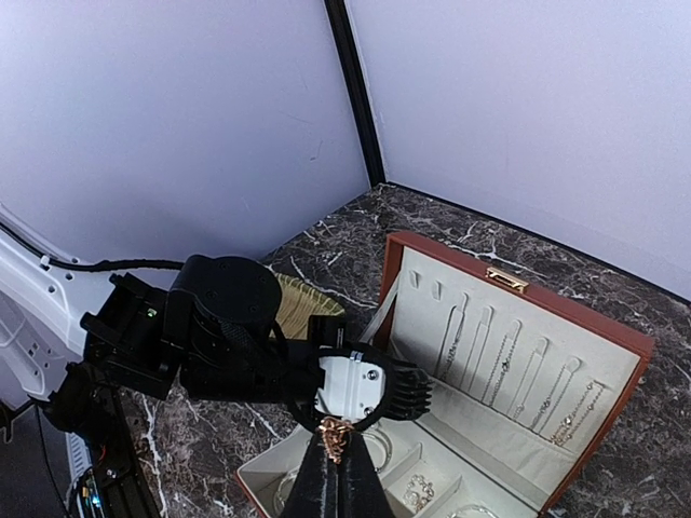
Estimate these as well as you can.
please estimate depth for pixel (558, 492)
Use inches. 8
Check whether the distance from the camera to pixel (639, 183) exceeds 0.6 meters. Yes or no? no
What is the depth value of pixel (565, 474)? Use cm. 21
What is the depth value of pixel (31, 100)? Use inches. 16
